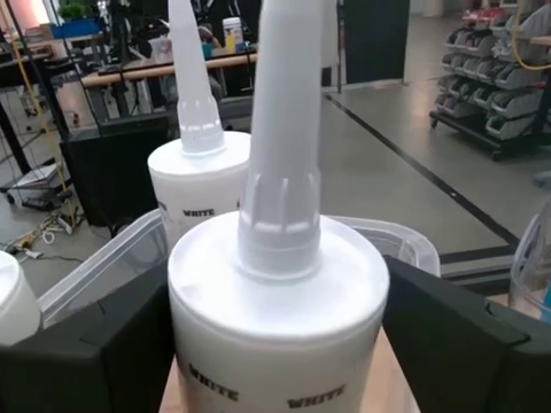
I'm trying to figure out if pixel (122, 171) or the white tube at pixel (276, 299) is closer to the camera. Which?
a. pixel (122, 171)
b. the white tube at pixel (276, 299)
b. the white tube at pixel (276, 299)
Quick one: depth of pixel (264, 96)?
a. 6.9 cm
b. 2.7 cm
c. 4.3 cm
a. 6.9 cm
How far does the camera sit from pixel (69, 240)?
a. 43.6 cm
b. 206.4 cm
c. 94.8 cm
b. 206.4 cm
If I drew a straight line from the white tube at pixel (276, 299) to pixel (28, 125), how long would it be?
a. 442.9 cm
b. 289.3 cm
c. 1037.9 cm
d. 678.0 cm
a. 442.9 cm
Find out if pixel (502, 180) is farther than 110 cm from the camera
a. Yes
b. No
a. Yes
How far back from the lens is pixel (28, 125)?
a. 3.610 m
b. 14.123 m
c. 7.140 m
a. 3.610 m
